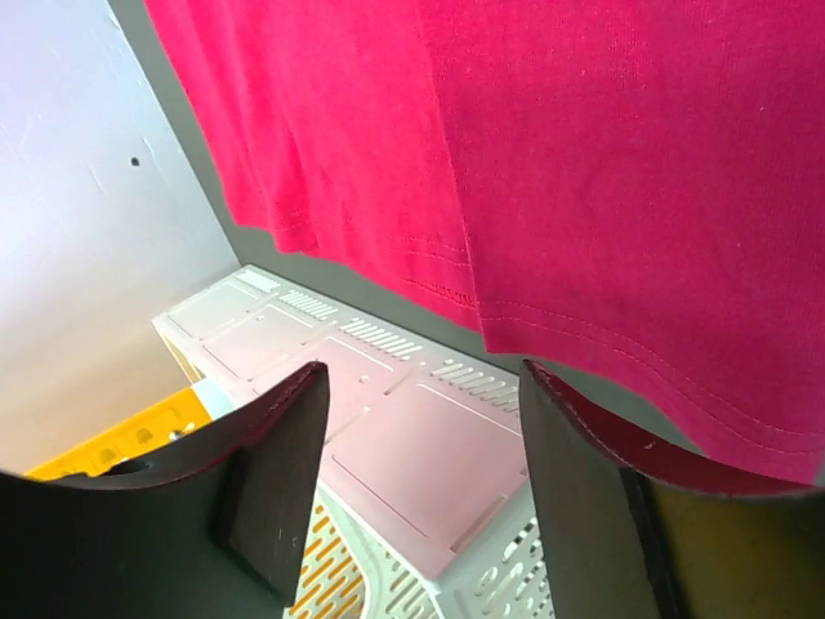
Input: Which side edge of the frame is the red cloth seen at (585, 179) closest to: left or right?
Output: right
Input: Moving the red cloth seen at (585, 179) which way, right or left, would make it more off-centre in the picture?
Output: right
